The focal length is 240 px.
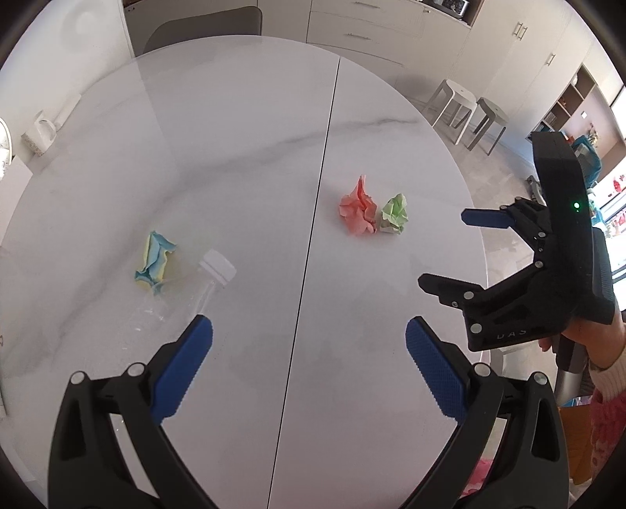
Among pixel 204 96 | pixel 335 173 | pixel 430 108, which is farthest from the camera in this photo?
pixel 430 108

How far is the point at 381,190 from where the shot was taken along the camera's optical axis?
11.88 inches

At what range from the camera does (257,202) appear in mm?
276

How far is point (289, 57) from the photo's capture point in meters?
0.44

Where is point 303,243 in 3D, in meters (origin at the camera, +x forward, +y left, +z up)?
(0.262, 0.005, 0.012)

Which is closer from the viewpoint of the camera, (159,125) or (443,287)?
(443,287)

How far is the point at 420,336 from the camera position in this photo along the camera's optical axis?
0.10 meters

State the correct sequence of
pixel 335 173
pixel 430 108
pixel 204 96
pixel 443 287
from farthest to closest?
1. pixel 430 108
2. pixel 204 96
3. pixel 335 173
4. pixel 443 287

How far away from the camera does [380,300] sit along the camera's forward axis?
24.8 centimetres

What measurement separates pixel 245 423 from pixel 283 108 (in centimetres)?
44.0

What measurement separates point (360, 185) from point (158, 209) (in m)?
0.25

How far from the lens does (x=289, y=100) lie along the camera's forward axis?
0.36 m

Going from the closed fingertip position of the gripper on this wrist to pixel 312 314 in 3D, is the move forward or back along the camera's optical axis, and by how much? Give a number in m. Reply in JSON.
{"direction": "forward", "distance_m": 0.105}

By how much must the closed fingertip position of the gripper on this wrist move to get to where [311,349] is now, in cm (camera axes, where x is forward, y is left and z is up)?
(9.3, -0.3, -5.7)

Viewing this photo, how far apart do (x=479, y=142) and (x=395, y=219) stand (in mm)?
2283

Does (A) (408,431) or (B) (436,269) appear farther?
(B) (436,269)

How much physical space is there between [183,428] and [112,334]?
133 millimetres

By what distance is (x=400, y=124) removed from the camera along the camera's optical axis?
14.48 inches

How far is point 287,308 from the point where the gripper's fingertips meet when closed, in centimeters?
10.8

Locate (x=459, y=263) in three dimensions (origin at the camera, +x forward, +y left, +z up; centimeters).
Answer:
(27.6, -20.1, -1.2)

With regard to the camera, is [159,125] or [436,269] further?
[159,125]

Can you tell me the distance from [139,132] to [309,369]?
45.6cm

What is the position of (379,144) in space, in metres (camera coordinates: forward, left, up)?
(0.337, -0.110, 0.172)

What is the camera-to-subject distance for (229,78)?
38.3cm

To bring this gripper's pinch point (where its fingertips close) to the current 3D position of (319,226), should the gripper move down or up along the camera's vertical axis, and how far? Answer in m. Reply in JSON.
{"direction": "up", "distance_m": 0.068}

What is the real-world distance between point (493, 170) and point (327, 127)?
2.03 meters

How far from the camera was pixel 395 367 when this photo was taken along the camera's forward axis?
22.3cm
